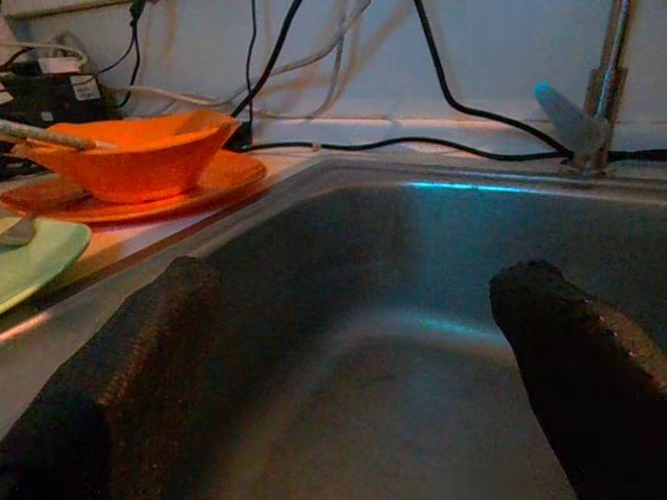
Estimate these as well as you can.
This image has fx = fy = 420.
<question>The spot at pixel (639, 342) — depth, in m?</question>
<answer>Depth: 0.064m.</answer>
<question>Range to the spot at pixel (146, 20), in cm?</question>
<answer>58.7cm, roughly.</answer>
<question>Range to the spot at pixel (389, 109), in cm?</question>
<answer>The camera is 49.1cm from the spot at pixel (389, 109).</answer>
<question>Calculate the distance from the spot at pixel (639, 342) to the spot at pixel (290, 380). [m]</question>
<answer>roughly 0.344m</answer>
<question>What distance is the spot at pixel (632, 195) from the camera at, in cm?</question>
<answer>Roughly 33.5cm from the viewpoint.</answer>
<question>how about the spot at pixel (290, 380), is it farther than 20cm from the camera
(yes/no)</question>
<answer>yes</answer>
